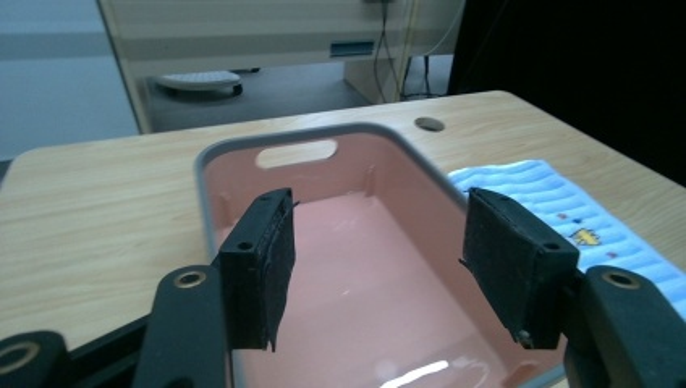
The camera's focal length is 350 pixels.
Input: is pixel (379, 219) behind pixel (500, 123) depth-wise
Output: no
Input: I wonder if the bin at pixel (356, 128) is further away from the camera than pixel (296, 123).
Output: no
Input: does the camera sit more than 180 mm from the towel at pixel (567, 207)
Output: yes
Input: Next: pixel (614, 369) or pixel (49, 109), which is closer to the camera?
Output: pixel (614, 369)
